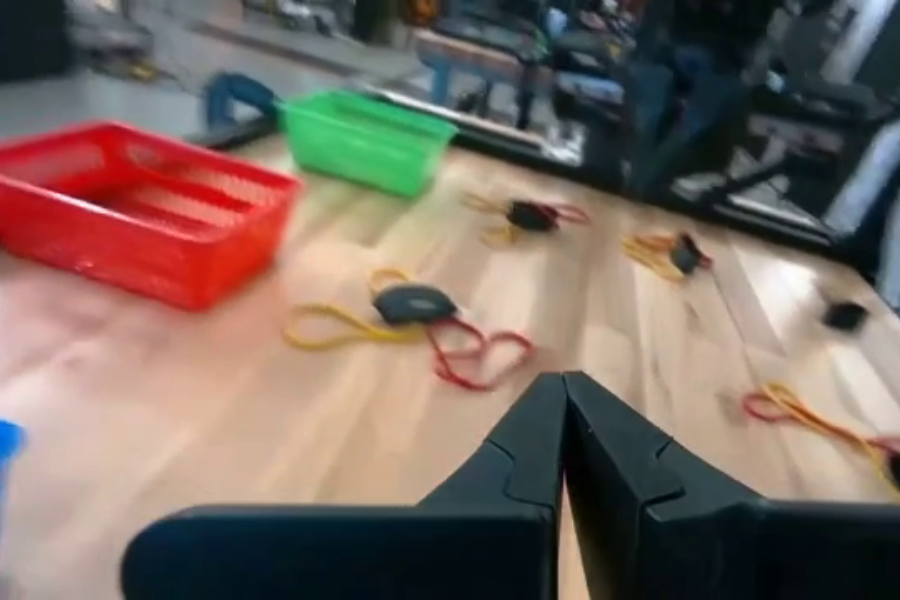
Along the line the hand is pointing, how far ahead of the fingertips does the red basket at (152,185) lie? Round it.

0.29 m ahead.

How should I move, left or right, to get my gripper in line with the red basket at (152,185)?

Left, I think.

